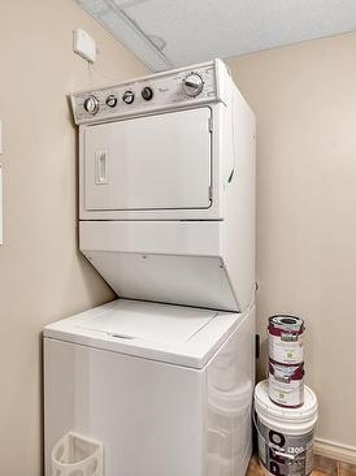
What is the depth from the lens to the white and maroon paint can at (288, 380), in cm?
160.4
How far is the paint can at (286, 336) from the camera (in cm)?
159.6
